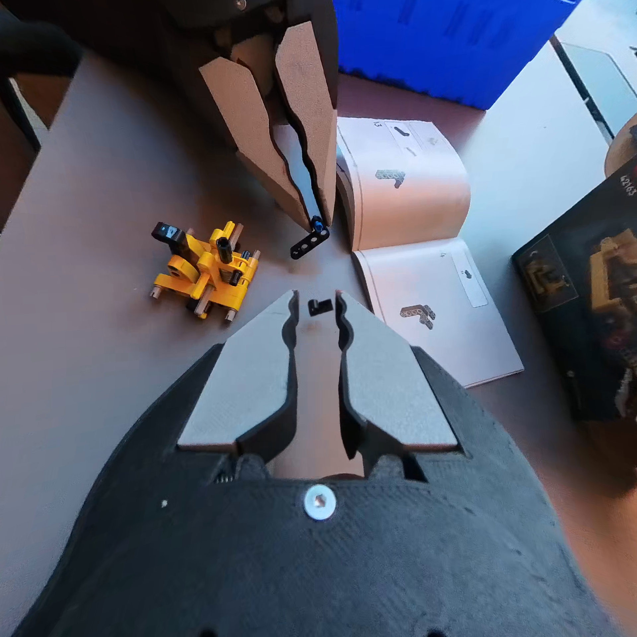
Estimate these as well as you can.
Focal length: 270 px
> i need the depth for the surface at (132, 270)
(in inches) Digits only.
7.0
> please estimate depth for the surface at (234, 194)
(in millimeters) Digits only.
213
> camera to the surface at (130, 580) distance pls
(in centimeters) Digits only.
4.1
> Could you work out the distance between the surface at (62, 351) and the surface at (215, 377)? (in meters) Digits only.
0.137
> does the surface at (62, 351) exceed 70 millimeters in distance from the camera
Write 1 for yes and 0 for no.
1
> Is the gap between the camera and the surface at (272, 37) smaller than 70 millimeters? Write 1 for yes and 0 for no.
0
